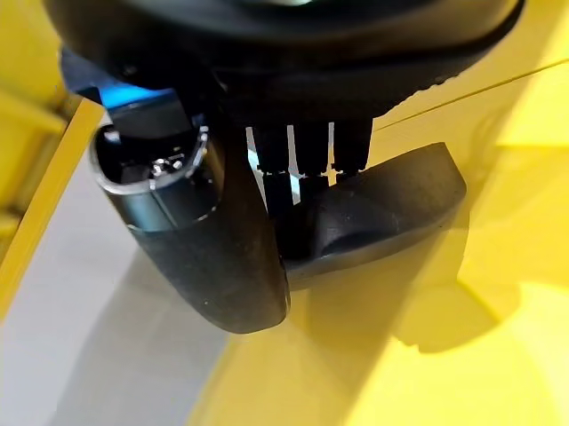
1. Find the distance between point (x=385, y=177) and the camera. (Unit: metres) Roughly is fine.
0.11 metres
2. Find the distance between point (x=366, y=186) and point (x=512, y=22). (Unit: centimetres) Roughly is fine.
6 centimetres
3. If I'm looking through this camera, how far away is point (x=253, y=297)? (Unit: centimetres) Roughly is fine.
7 centimetres
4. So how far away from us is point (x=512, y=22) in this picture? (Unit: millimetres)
44 millimetres
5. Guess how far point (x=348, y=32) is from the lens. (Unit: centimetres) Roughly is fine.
4 centimetres
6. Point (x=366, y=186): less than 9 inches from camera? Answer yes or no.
Yes
